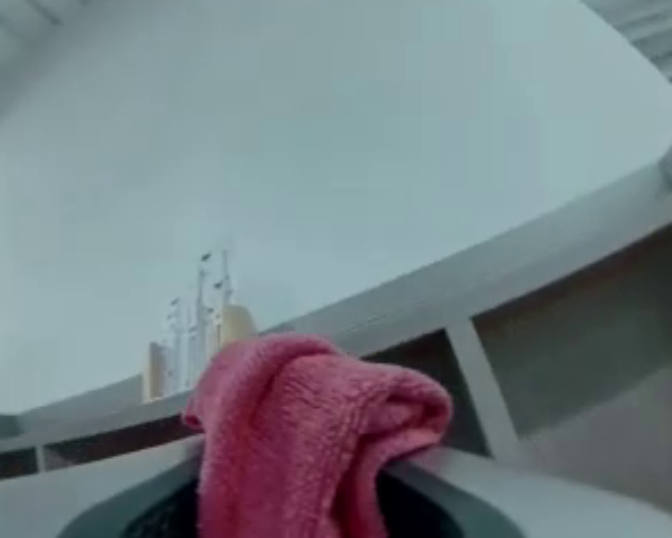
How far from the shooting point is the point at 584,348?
0.24m

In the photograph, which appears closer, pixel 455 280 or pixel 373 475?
pixel 373 475

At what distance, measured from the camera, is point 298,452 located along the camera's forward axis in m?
0.07

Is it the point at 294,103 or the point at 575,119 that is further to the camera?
the point at 294,103

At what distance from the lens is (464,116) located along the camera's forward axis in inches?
12.75

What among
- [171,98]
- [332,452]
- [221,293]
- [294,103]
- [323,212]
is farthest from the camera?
[171,98]

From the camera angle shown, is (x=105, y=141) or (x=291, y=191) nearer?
(x=291, y=191)

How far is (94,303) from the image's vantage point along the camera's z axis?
40.2 centimetres

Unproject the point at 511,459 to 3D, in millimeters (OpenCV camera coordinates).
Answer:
(74, 79, 127)

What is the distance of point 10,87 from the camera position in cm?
90.9

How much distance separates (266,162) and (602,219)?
0.34 meters

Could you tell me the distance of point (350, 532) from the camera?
0.251ft

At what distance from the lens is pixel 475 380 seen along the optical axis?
0.461 feet

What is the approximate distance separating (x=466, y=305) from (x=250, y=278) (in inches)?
9.37

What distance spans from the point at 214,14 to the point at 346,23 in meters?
0.30

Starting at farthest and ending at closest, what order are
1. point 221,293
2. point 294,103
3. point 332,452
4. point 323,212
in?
1. point 294,103
2. point 323,212
3. point 221,293
4. point 332,452

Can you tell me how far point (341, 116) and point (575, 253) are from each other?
29.4cm

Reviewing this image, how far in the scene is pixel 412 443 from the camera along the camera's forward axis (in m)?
0.09

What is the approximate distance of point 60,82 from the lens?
690mm

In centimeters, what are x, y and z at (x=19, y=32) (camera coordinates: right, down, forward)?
(-135.4, -104.1, 93.6)

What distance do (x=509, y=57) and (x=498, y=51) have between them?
0.02 metres

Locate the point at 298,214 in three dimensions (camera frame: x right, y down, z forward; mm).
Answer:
(-38, -56, 345)

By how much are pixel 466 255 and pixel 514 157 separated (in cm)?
11.0
